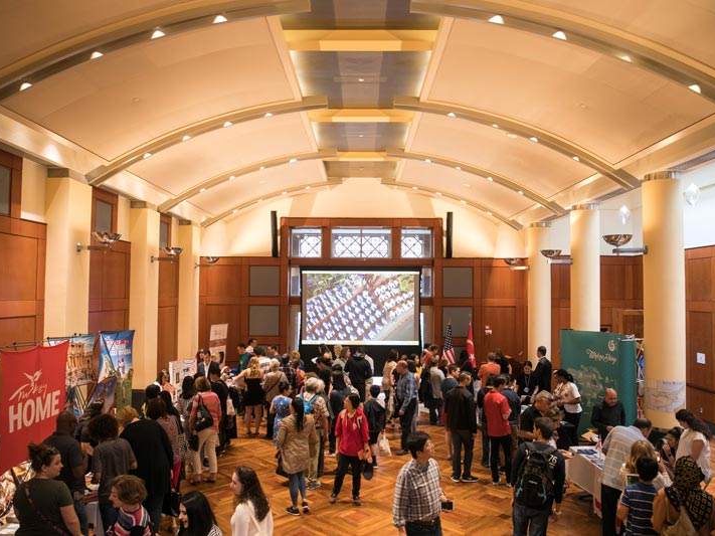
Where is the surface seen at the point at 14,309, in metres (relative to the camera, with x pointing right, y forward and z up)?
(-4.35, 7.22, -0.52)

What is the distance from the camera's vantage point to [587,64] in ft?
21.1

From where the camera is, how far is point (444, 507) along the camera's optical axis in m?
3.79

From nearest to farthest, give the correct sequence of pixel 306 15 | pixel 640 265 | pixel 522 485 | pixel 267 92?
pixel 522 485
pixel 306 15
pixel 267 92
pixel 640 265

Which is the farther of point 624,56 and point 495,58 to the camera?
point 495,58

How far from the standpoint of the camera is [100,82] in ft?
21.8

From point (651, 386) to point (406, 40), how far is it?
5.79 metres

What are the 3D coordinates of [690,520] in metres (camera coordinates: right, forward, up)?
(2.07, 3.48, -1.57)

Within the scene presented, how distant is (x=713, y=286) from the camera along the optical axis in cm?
1031

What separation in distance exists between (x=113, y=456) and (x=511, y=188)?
952 centimetres

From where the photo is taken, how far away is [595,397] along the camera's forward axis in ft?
27.5

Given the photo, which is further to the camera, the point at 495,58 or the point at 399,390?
the point at 399,390

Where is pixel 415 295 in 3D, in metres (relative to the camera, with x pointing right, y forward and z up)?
(1.61, 15.54, -0.75)

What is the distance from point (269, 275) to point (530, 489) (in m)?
12.2

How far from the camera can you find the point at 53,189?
26.3ft

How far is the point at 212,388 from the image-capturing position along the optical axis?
25.9 ft

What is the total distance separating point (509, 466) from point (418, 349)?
796 centimetres

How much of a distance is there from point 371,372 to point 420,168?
18.0 ft

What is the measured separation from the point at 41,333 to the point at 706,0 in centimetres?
853

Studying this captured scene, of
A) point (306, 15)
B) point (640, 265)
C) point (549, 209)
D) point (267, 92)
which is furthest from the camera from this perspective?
point (640, 265)

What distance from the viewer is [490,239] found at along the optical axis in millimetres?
16035

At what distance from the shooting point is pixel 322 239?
15864 mm
